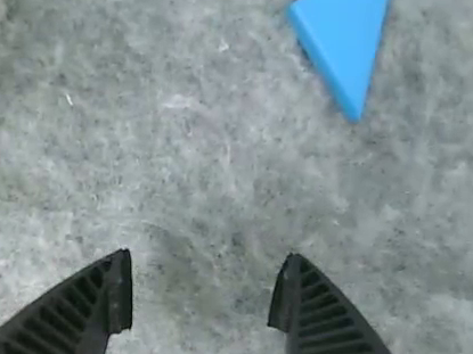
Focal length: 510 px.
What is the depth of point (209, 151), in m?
0.139
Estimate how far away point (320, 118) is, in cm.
14.0
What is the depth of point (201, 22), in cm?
13.6
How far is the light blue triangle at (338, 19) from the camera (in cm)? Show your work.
Real size ~ 2.4 cm
Endpoints: (288, 7), (381, 29)
Size in the image = sqrt((381 - 288)**2 + (29 - 7)**2) = 96 px
Depth = focal length * real size / size in the image = 510 * 2.4 / 96 = 12.8 cm
